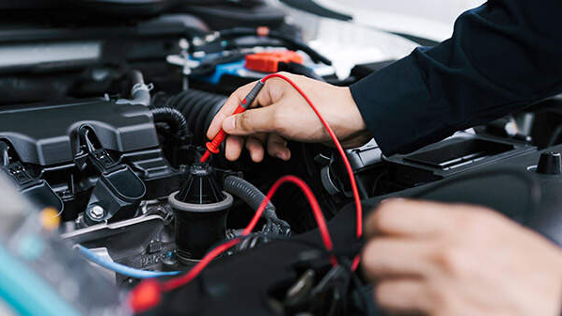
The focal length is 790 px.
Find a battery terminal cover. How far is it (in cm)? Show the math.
Position in the image: (271, 60)
Edges: (244, 64), (303, 57)
Apparent size = sqrt((303 - 244)**2 + (64 - 57)**2) = 59 px
Actual size ~ 7.2 cm
Distance from the camera = focal length * actual size / apparent size = 790 * 7.2 / 59 = 96.4 cm
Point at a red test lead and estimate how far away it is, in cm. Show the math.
Position in the image: (238, 110)
Edges: (201, 162), (262, 80)
Apparent size = sqrt((262 - 201)**2 + (162 - 80)**2) = 102 px
Actual size ~ 10.2 cm
Distance from the camera = focal length * actual size / apparent size = 790 * 10.2 / 102 = 79.0 cm
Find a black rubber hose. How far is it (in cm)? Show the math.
Position in the image: (255, 201)
Edges: (226, 177), (288, 231)
Apparent size = sqrt((288 - 226)**2 + (231 - 177)**2) = 82 px
Actual size ~ 8.2 cm
Distance from the camera = focal length * actual size / apparent size = 790 * 8.2 / 82 = 79.0 cm
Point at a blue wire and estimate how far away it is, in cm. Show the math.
Position in the image: (122, 267)
Edges: (77, 248), (177, 274)
Apparent size = sqrt((177 - 77)**2 + (274 - 248)**2) = 103 px
Actual size ~ 8.7 cm
Distance from the camera = focal length * actual size / apparent size = 790 * 8.7 / 103 = 66.7 cm
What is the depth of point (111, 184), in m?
0.756
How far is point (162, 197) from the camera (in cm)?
79.8
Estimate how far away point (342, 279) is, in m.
0.547
